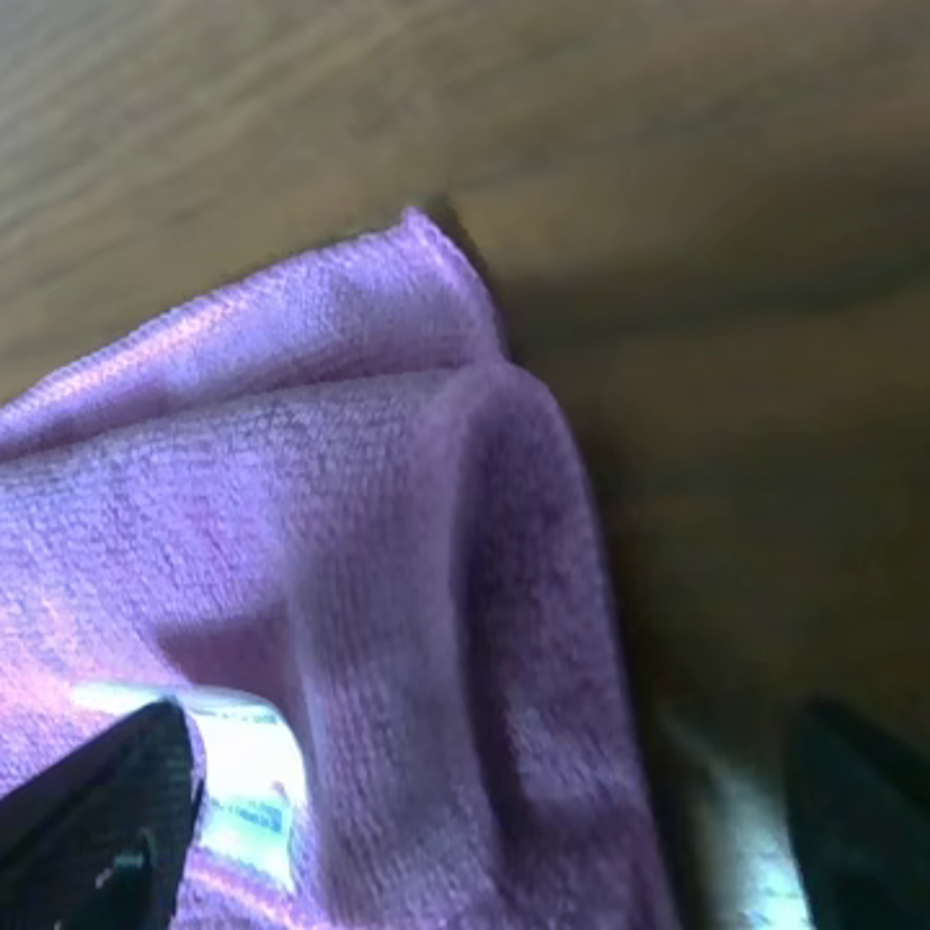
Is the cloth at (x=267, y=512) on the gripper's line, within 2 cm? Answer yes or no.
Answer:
No.
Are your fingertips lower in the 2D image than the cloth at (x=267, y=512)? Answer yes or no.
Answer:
Yes.
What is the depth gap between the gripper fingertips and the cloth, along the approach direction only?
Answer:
~2.8 cm.
